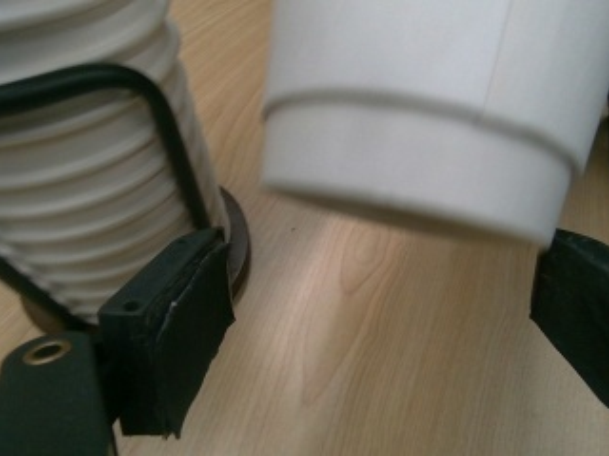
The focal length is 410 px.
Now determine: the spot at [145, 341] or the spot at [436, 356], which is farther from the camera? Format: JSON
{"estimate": "spot at [436, 356]"}

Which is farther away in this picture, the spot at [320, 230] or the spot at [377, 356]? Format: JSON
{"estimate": "spot at [320, 230]"}

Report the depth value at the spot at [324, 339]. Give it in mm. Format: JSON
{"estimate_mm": 192}

